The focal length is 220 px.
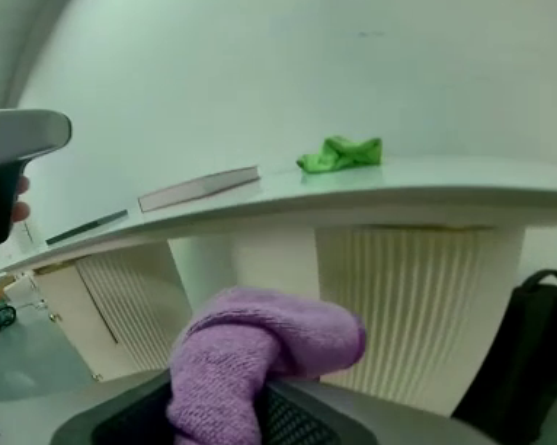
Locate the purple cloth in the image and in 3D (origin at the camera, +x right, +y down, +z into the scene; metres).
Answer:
(237, 407), at (-0.011, 0.065, 0.060)

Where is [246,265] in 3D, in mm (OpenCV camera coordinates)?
(-110, 150, 763)

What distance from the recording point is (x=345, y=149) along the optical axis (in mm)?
298

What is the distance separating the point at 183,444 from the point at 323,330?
7.8 centimetres

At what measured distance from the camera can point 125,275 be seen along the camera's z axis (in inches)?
15.14

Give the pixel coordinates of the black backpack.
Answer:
(541,336)

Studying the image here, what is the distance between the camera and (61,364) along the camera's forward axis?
73.6cm

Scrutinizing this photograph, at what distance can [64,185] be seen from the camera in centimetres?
105.8

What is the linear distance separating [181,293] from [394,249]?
56.6cm

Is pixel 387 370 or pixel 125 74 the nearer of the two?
pixel 387 370

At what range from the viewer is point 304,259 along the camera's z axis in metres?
0.687

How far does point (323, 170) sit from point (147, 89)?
784 mm

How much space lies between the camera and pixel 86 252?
22.0 cm

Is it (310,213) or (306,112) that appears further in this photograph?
(306,112)

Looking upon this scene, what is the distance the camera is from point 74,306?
0.317 meters

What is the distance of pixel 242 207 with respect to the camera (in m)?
0.152

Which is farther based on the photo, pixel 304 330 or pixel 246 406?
pixel 304 330

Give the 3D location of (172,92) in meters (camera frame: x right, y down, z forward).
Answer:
(-0.332, -0.465, 0.663)

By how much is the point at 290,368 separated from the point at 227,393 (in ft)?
0.128
